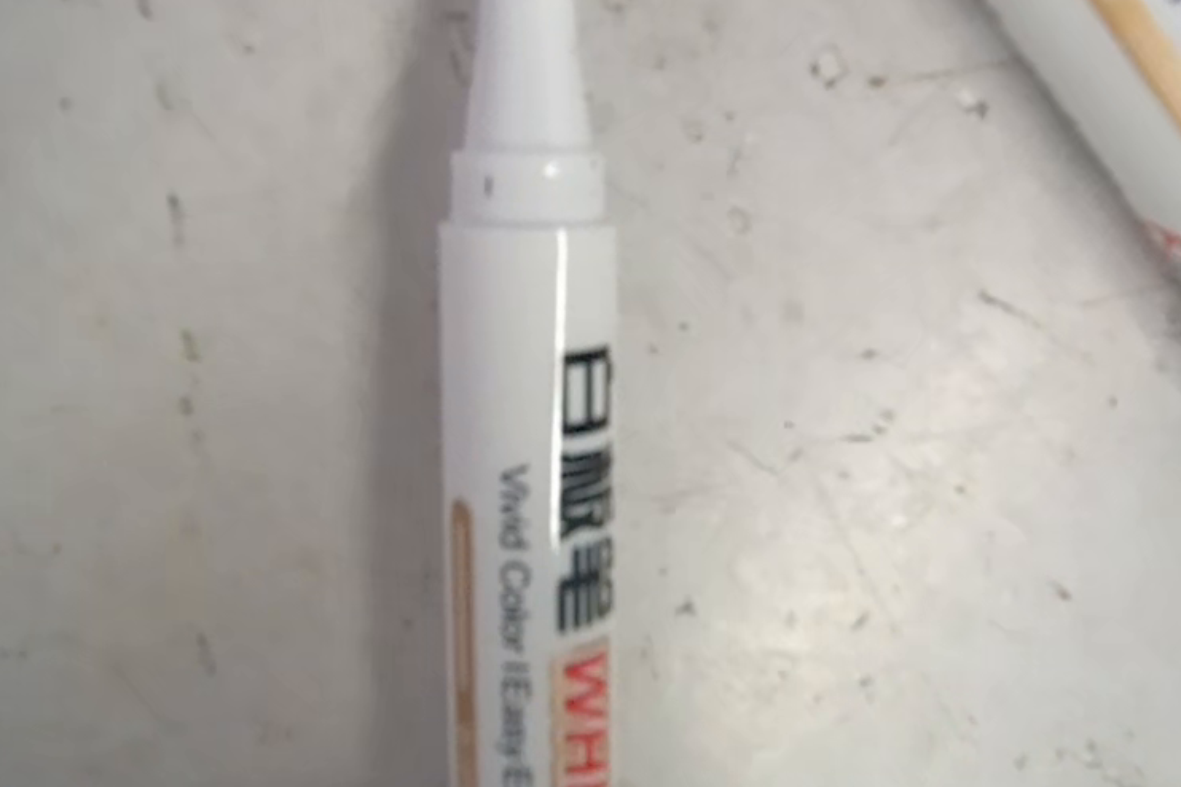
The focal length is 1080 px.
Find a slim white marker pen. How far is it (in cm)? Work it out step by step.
Location: (526, 242)
Opposite edges: (447, 583), (614, 580)
Size in the image = √((614 - 447)² + (583 - 580)²) = 167 px
Real size ≈ 1.3 cm
Depth = focal length · real size / size in the image = 1080 · 1.3 / 167 = 8.4 cm
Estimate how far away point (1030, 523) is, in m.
0.101
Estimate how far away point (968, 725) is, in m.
0.103
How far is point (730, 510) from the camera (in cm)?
9.7
